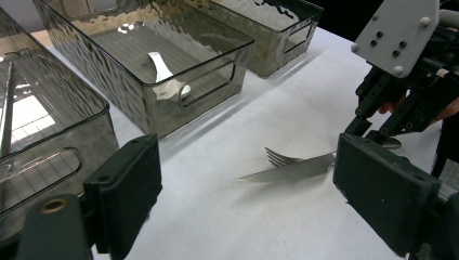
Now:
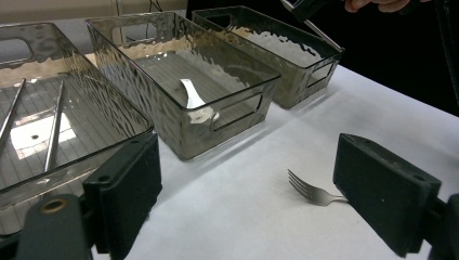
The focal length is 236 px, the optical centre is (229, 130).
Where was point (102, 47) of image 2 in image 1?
[51, 21]
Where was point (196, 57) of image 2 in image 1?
[164, 28]
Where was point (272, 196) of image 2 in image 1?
[250, 170]
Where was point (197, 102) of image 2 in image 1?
[167, 76]
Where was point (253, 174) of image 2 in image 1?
[230, 149]
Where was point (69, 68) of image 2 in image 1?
[18, 48]
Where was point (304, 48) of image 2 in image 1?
[281, 10]
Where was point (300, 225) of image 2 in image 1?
[279, 197]
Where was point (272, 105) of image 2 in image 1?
[248, 74]
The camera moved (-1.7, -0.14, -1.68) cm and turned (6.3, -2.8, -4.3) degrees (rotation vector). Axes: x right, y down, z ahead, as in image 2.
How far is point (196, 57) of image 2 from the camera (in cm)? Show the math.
Same point in image 1: (164, 28)
Lens distortion: small
With the camera's turn undone = (164, 28) rotated by (-6.3, 2.8, 4.3) degrees = (185, 55)
Parallax in x = 185 - 196 = -11 px
Pixels from centre = 185 - 229 = -44 px
Depth = (focal length * move right - pixels from centre * move ahead) / parallax = (236 * (-1.7) - (-44) * (-1.68)) / (-11) = (-401.2 - 73.92) / (-11) = -475.12 / (-11) = 43.2 cm
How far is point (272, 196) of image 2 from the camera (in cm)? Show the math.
Same point in image 1: (250, 170)
Lens distortion: small
With the camera's turn undone = (250, 170) rotated by (-6.3, 2.8, 4.3) degrees = (258, 200)
Parallax in x = 258 - 272 = -14 px
Pixels from centre = 258 - 229 = 29 px
Depth = (focal length * move right - pixels from centre * move ahead) / parallax = (236 * (-1.7) - 29 * (-1.68)) / (-14) = (-401.2 - (-48.72)) / (-14) = -352.48 / (-14) = 25.2 cm
